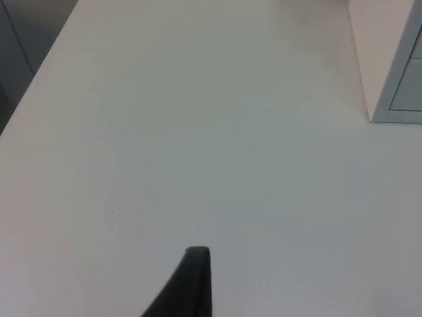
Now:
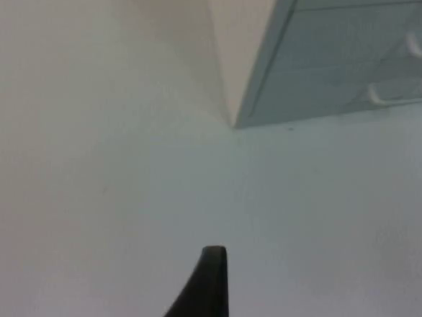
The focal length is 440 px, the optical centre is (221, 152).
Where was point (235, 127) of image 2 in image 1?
[373, 121]
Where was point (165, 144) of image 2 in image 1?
[305, 126]
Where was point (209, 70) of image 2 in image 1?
[352, 79]
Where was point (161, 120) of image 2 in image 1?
[304, 109]
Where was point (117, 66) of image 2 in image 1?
[271, 68]
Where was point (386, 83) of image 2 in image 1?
out of view
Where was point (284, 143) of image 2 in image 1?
[420, 141]
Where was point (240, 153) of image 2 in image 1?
[374, 143]
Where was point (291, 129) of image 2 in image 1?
out of view
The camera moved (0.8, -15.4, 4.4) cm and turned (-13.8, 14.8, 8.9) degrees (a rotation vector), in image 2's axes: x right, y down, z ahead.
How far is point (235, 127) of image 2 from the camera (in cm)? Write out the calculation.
Match in image 1: (373, 121)
Lens distortion: small
Corrected for the turn = (373, 121) rotated by (13.8, -14.8, -8.9) degrees = (243, 0)
Parallax in y = 0 - 127 = -127 px
Pixels from centre = 0 - 152 = -152 px
Depth = (focal length × move down - pixels from centre × move ahead) / parallax = (440 × (-15.4) - (-152) × 4.4) / (-127) = (-6776 - (-668.8)) / (-127) = -6107.2 / (-127) = 48.1 cm
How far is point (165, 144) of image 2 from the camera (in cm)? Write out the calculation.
Match in image 1: (305, 126)
Lens distortion: small
Corrected for the turn = (305, 126) rotated by (13.8, -14.8, -8.9) degrees = (178, 13)
Parallax in y = 13 - 144 = -131 px
Pixels from centre = 13 - 152 = -139 px
Depth = (focal length × move down - pixels from centre × move ahead) / parallax = (440 × (-15.4) - (-139) × 4.4) / (-131) = (-6776 - (-611.6)) / (-131) = -6164.4 / (-131) = 47.1 cm
